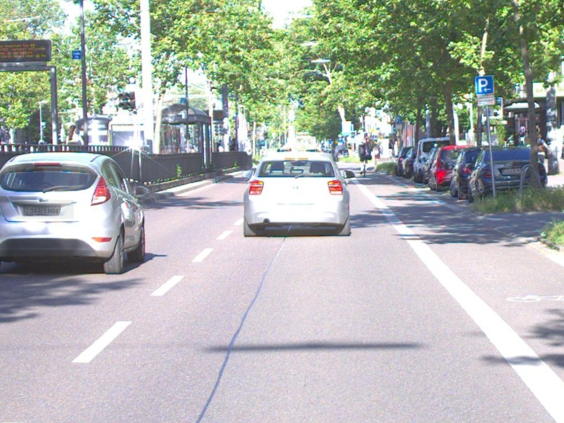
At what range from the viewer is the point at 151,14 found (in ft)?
243

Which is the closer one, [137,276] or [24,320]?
[24,320]

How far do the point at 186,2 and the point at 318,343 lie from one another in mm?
57567

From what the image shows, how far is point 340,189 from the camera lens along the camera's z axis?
30.7 meters

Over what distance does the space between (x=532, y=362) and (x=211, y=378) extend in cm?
238

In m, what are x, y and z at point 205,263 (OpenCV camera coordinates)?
(-0.97, 0.66, 24.47)

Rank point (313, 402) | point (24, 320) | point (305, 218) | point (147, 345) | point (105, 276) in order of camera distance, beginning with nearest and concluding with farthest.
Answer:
point (313, 402)
point (147, 345)
point (24, 320)
point (105, 276)
point (305, 218)

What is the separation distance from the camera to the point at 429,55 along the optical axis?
63417 millimetres

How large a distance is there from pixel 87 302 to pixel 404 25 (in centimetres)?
4731

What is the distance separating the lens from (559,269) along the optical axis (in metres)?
23.4

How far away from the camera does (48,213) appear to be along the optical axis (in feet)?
70.8

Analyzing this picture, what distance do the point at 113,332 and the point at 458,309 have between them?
3.58 metres

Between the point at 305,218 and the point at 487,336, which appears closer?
the point at 487,336

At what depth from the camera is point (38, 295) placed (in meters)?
19.4

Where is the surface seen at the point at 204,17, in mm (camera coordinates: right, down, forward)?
(-2875, -7191, 71213)

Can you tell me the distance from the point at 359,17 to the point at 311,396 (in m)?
54.4

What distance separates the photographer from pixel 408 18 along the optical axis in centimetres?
6682

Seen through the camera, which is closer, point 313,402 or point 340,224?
point 313,402

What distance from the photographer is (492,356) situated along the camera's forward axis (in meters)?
13.7

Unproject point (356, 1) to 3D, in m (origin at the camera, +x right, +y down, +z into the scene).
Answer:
(2.59, -7.29, 66.90)

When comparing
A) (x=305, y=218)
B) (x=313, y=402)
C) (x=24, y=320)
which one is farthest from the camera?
(x=305, y=218)

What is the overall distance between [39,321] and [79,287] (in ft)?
11.9

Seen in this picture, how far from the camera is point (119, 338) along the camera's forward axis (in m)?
14.9
